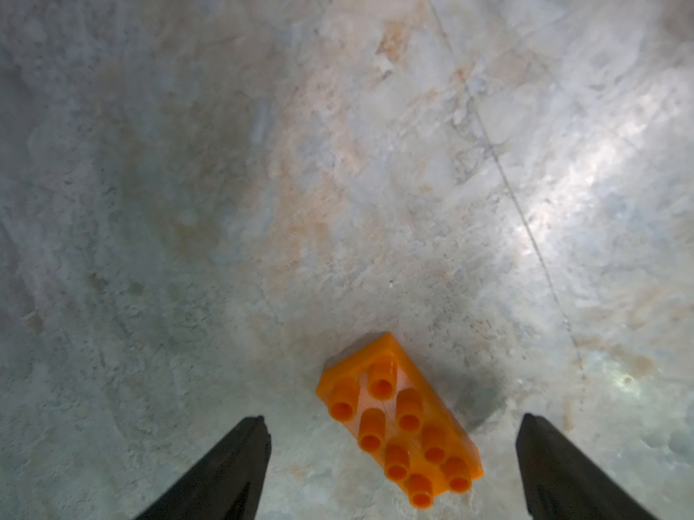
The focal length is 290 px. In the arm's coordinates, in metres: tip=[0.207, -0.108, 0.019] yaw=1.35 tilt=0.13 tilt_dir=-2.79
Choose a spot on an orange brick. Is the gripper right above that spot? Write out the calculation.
Orange brick: pixel (398, 418)
Spot straight below the gripper: (391, 419)
Offset right in the picture ≈ 0.002 m
Offset up in the picture ≈ 0.003 m
Picture right, in the arm's axes = (cos(yaw), sin(yaw)) = (cos(1.35), sin(1.35)) = (0.219, 0.976)
Picture up, in the arm's axes = (-sin(yaw), cos(yaw)) = (-0.976, 0.219)
Move = offset right * picture right + offset up * picture up = 0.002 * (0.219, 0.976) + 0.003 * (-0.976, 0.219) = (-0.002, 0.003) m
Goal = tip + move = (0.207, -0.108) + (-0.002, 0.003) = (0.205, -0.105) m
Length of the move = sqrt((-0.002)^2 + 0.003^2) = 0.004 m
Lined up (within 0.02 m)? 0.004 < 0.02, so yes
